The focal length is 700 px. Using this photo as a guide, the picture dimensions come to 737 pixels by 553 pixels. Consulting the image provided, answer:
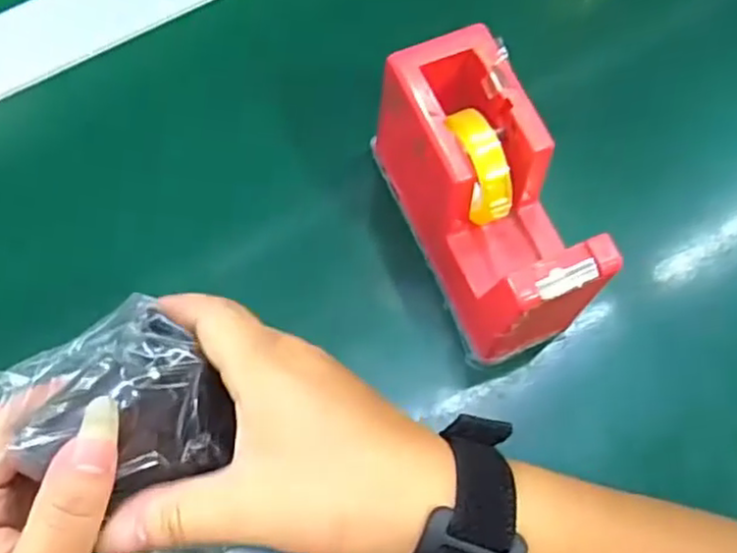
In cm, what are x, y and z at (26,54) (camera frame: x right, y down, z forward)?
(-18.5, -11.9, 39.0)

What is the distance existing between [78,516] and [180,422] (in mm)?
45

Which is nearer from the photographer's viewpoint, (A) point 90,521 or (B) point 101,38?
(A) point 90,521

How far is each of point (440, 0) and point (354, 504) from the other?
0.339 meters

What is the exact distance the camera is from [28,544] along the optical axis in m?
0.207

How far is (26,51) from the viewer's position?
39.0 cm

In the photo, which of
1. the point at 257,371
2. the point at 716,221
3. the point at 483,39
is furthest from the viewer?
the point at 716,221

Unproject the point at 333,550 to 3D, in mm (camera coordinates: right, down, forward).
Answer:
(-11, 87, 218)

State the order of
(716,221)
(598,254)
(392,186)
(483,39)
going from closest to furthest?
(598,254)
(483,39)
(392,186)
(716,221)

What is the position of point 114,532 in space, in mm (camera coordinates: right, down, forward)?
(-82, 83, 221)

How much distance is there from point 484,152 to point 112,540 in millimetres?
198

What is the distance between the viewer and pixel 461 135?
11.47 inches

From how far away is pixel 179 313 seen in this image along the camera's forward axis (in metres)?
0.254

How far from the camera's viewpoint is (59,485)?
0.693ft

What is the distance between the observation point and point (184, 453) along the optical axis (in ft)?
0.788

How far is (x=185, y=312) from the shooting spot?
0.254 metres

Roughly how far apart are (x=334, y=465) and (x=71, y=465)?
82 millimetres

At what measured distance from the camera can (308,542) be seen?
0.219 meters

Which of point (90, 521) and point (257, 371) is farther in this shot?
point (257, 371)

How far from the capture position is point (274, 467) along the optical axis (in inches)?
8.93

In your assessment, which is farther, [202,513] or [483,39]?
[483,39]

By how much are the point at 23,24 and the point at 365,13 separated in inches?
7.45
